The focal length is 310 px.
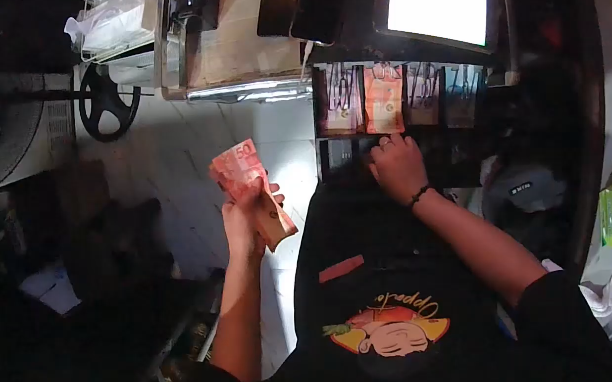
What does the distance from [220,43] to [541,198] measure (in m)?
0.838

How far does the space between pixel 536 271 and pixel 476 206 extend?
481 millimetres

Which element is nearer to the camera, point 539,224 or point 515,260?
point 515,260

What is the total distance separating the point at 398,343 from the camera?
0.223 meters

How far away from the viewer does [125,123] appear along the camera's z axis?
1268mm

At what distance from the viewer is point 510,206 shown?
673 millimetres

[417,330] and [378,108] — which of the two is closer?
[417,330]

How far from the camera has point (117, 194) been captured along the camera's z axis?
1370 millimetres

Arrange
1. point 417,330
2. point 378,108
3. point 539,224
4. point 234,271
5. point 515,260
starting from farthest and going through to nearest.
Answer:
point 539,224
point 378,108
point 234,271
point 515,260
point 417,330

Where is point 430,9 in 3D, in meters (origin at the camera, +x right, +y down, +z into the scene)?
(0.184, -0.288, 0.385)

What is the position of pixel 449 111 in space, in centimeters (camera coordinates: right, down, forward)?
(25.5, -14.5, 49.0)

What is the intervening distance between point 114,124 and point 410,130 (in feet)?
4.553

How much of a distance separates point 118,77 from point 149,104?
1.187 ft

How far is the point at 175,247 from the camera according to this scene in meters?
1.412

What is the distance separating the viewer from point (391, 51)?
425 millimetres

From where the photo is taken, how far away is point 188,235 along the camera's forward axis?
1404 mm

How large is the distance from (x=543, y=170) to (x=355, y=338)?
2.239 ft

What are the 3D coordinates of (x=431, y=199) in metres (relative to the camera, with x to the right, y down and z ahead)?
(0.180, 0.012, 0.413)

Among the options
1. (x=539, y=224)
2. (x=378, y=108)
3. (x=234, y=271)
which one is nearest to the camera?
(x=234, y=271)

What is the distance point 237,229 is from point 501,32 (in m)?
0.520

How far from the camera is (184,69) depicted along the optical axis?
1.800 ft

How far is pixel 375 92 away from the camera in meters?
0.501

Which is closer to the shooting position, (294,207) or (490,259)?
(490,259)
